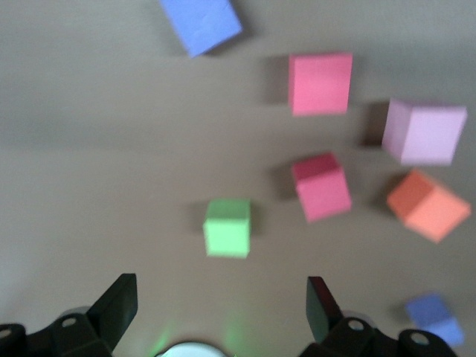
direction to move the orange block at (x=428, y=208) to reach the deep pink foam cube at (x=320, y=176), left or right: left
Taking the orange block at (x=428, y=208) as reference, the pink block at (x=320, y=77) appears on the left side in the photo.
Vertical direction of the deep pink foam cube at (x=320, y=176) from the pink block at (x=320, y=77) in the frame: down
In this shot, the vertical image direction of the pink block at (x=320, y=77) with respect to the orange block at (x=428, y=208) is up.
